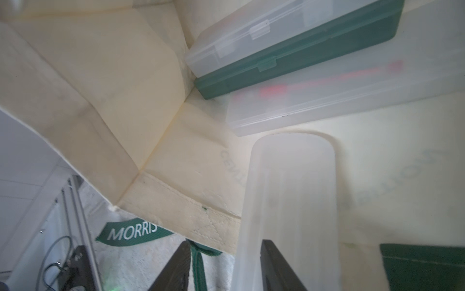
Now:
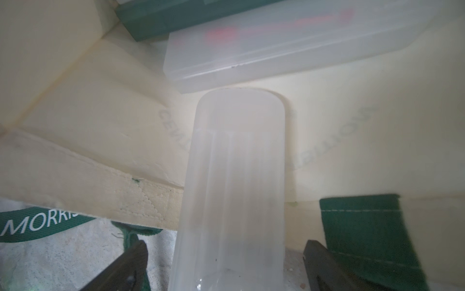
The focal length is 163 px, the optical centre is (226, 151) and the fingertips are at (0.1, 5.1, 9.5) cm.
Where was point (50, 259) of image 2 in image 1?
[134, 264]
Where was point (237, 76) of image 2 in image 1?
[287, 121]
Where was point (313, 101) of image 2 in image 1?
[367, 141]
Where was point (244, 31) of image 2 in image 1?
[293, 86]
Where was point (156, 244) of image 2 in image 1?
[214, 266]
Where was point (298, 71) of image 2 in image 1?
[348, 113]
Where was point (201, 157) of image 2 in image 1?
[256, 192]
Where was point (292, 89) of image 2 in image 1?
[343, 130]
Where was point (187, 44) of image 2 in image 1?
[245, 100]
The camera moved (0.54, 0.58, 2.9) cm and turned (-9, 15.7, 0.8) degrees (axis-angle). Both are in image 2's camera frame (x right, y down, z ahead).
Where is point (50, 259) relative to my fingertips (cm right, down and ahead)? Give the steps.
In image 1: (134, 264)
Lens distortion: small
With the camera's turn undone = (134, 264) rotated by (9, -15.7, -0.8) degrees = (79, 250)
Parallax in x = 79 − 50 = 29 px
Pixels from centre = 79 − 226 = -147 px
Depth = (focal length × move right − pixels from centre × move ahead) / parallax = (163 × 0.54 − (-147) × 2.9) / 29 = (88.02 − (-426.3)) / 29 = 514.32 / 29 = 17.7 cm
Right of the camera ≈ -19.2 cm
Down from the camera ≈ 11.0 cm
From the fingertips = (right, down, depth) − fingertips = (-19.2, 11.0, 17.7) − (0.1, 5.1, 9.5) = (-19.3, 5.9, 8.2) cm
Would the fingertips close on that exact spot? no
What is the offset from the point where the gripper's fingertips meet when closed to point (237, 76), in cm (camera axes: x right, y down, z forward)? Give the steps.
In image 1: (287, 121)
Lens distortion: small, but non-square pixels can throw off triangulation
Estimated depth ≈ 14.7 cm
Right of the camera ≈ 1.0 cm
Down from the camera ≈ -6.3 cm
From the fingertips = (right, down, depth) − fingertips = (1.0, -6.3, 14.7) − (0.1, 5.1, 9.5) = (0.9, -11.4, 5.2) cm
Would the fingertips close on that exact spot? no
